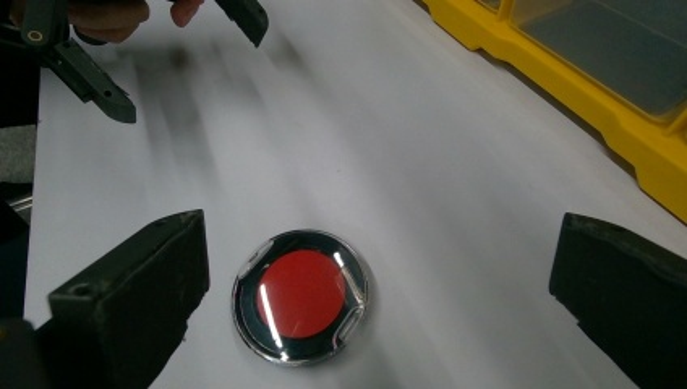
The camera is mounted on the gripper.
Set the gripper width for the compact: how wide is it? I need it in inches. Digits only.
2.3
